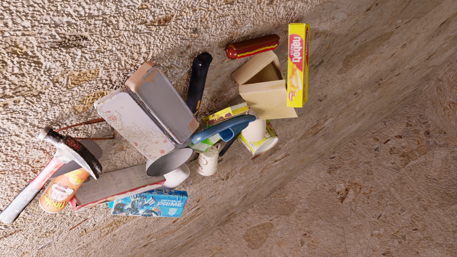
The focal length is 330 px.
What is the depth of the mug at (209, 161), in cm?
118.3
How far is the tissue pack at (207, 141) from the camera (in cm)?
106.5
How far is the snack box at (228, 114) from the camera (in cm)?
93.2
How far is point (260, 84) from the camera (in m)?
0.875
